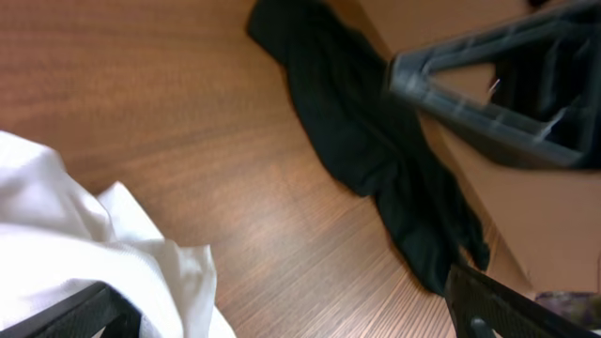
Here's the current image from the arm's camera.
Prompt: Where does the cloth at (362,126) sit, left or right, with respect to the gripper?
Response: Right

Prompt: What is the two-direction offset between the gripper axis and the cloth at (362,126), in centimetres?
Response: 9.4 cm to the right and 7.4 cm down

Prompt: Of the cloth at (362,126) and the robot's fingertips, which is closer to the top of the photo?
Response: The cloth at (362,126)

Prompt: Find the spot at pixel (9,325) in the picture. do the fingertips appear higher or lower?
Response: Higher

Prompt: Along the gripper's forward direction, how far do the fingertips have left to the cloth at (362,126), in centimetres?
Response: 38.3 cm

